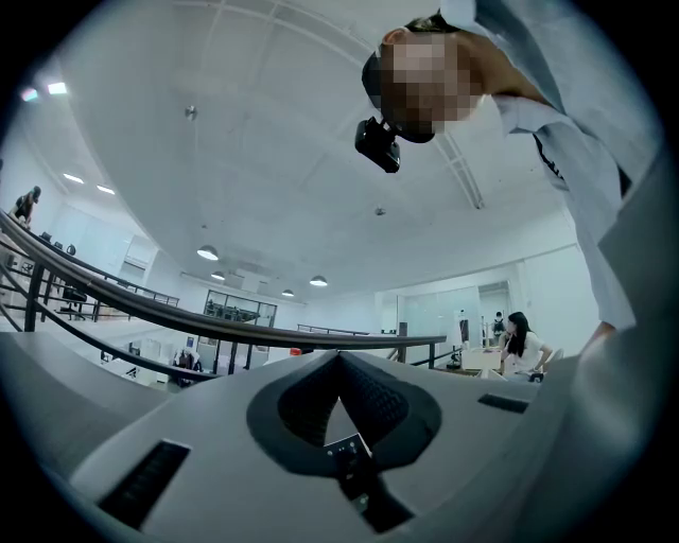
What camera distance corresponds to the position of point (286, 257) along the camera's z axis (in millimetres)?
5798

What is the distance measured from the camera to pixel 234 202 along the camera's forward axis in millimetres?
3374

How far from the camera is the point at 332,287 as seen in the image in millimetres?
5842

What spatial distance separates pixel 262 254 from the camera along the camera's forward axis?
5725 mm

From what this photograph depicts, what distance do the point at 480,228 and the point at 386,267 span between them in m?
2.34

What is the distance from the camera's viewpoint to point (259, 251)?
561.2 centimetres

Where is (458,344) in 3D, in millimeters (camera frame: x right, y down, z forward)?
(1111, 681, 1201)

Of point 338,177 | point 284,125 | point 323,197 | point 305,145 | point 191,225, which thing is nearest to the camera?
point 284,125

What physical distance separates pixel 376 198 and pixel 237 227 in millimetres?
4045

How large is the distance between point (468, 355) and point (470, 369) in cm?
11.9

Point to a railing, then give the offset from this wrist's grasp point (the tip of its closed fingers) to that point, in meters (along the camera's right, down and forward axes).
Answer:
(211,325), offset (-0.468, 0.144, 0.365)

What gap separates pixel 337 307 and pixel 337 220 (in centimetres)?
321.9

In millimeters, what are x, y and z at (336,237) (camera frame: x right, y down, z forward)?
(-52, -968, 4513)

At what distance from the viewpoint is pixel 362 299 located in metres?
4.89

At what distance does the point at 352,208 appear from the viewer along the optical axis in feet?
11.32

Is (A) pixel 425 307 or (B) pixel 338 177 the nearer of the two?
(B) pixel 338 177

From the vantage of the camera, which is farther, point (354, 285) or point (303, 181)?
point (354, 285)

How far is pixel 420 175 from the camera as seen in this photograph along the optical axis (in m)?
2.38
